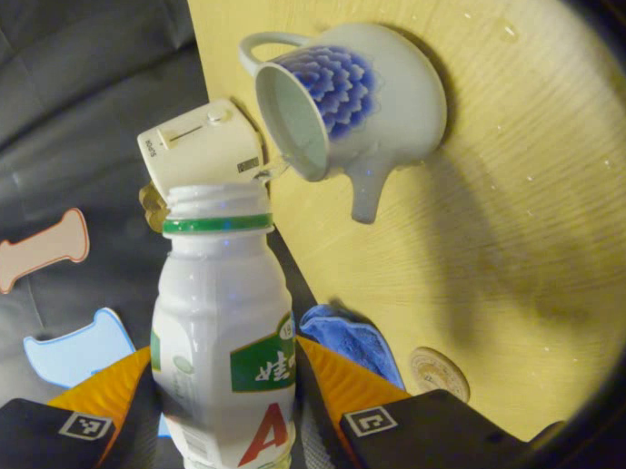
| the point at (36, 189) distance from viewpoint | 491 millimeters |
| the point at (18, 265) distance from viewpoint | 430 millimeters |
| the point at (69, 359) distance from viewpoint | 393 millimeters |
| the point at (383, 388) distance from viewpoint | 92 millimeters |
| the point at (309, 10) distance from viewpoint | 150 millimeters |
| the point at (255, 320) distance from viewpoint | 86 millimeters |
